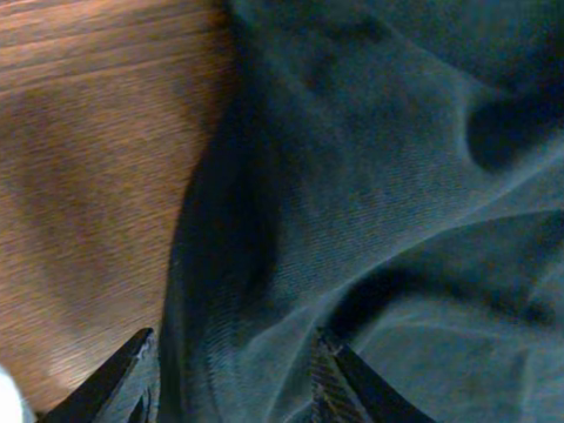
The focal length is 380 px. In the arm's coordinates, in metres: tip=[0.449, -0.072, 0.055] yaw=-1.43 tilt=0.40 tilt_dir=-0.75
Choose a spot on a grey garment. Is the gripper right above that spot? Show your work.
Grey garment: at (396, 219)
Where the gripper would land: (187, 267)
Error right in the image: about 0.079 m
Error up in the image: about 0.019 m
Image right, in the arm's axes = (cos(yaw), sin(yaw)) = (cos(-1.43), sin(-1.43)) = (0.140, -0.990)
Image up, in the arm's axes = (-sin(yaw), cos(yaw)) = (0.990, 0.140)
Move = error right * image right + error up * image up = 0.079 * (0.140, -0.990) + 0.019 * (0.990, 0.140) = (0.030, -0.076) m
New position = tip + move = (0.449, -0.072) + (0.030, -0.076) = (0.479, -0.148) m
Distance to move = sqrt(0.030^2 + (-0.076)^2) = 0.082 m
Lined up (within 0.02 m)? 0.082 >= 0.02, so no
